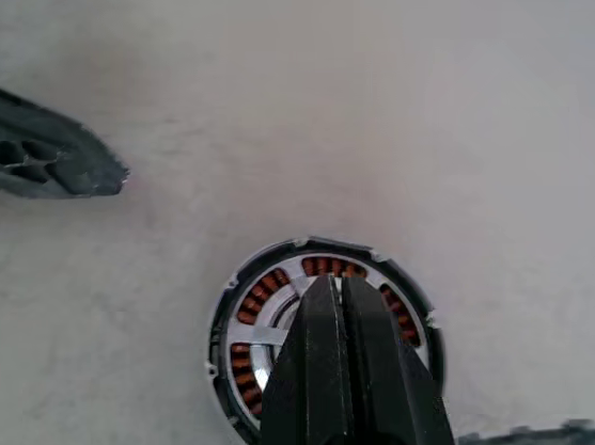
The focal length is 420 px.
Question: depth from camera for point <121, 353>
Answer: About 0.156 m.

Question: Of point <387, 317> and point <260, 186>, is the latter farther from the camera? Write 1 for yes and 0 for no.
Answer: 1

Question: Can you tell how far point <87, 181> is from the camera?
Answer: About 0.177 m.

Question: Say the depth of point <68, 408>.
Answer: About 0.149 m.

